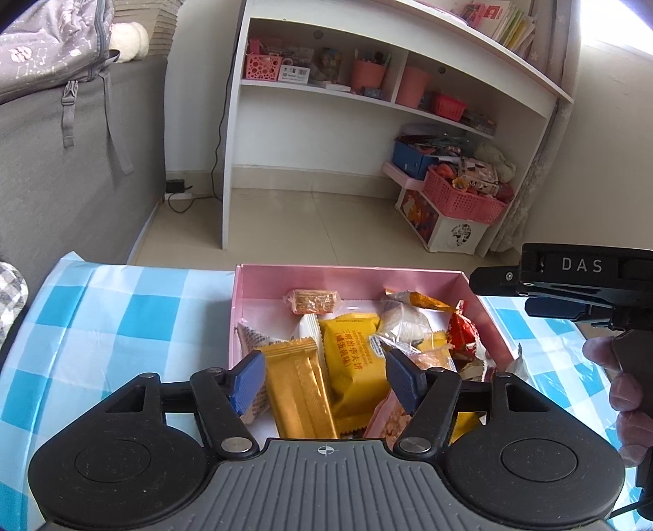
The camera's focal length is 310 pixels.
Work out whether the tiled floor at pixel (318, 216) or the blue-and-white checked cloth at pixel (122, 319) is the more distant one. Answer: tiled floor
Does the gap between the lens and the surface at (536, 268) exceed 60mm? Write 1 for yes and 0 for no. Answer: 1
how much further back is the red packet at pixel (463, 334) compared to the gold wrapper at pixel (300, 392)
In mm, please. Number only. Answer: 94
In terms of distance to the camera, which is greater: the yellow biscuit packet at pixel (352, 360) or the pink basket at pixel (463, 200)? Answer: pink basket
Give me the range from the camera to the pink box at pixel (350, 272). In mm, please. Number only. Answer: 307
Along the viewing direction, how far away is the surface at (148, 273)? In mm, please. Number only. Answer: 296
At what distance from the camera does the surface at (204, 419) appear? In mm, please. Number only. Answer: 68
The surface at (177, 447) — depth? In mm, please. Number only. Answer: 55
